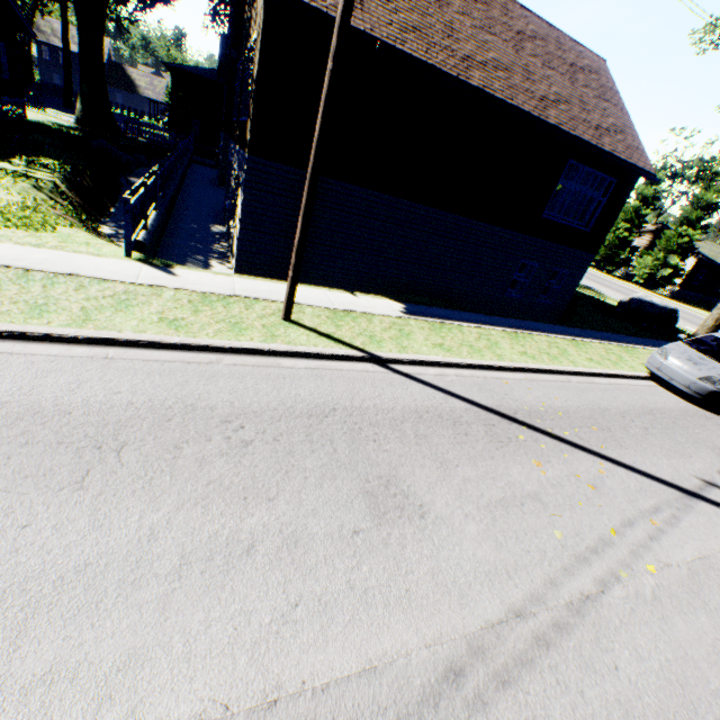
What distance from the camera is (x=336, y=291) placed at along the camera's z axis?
943 centimetres

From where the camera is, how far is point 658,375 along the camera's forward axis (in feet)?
33.4

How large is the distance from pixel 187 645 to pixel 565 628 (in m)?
3.16

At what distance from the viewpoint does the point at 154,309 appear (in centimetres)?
600

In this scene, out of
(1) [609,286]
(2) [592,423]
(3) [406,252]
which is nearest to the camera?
(2) [592,423]

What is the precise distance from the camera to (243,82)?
40.9ft

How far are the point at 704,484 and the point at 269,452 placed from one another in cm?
731

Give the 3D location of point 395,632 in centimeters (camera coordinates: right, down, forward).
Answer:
(28, 215, 283)

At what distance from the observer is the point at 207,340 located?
562 centimetres

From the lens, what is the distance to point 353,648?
2662 mm

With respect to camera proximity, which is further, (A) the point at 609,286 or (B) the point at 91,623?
(A) the point at 609,286

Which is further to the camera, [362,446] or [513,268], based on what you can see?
[513,268]

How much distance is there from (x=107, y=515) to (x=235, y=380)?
2360mm

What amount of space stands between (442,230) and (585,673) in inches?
494

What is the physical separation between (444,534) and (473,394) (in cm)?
343

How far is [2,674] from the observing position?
2.07 m

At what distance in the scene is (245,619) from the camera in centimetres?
263

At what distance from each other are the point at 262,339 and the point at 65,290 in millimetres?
3157

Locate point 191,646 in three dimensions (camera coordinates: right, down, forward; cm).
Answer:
(-113, 192, 242)

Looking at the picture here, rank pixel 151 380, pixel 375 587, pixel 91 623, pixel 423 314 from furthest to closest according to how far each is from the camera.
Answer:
pixel 423 314, pixel 151 380, pixel 375 587, pixel 91 623

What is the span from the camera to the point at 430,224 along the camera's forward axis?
12.8 metres

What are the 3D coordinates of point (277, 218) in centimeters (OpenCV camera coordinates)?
(-253, -432, 1102)

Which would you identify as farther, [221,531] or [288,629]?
[221,531]
